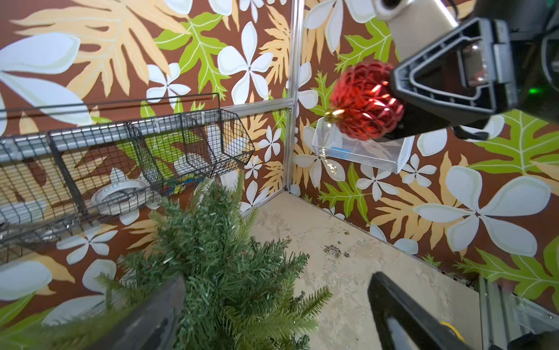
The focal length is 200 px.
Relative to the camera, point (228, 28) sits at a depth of 0.529 metres.
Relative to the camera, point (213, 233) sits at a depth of 0.206 metres.
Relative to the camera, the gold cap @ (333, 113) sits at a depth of 0.144 metres.
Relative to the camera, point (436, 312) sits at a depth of 0.495 metres.
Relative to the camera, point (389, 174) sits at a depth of 0.659 metres.
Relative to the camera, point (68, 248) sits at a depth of 0.420 metres.
